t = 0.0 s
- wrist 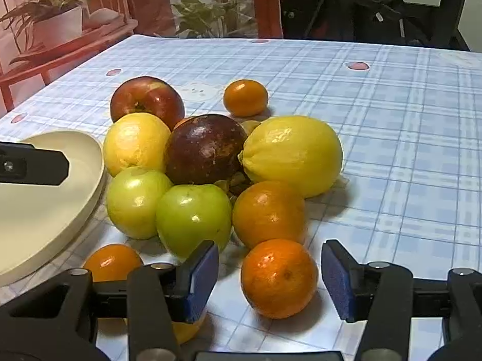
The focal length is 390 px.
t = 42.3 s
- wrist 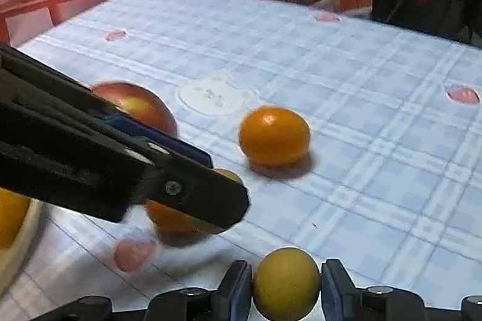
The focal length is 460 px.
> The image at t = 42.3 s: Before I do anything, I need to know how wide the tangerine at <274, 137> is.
From the image, the width of the tangerine at <274, 137> is estimated at 4.1 centimeters.
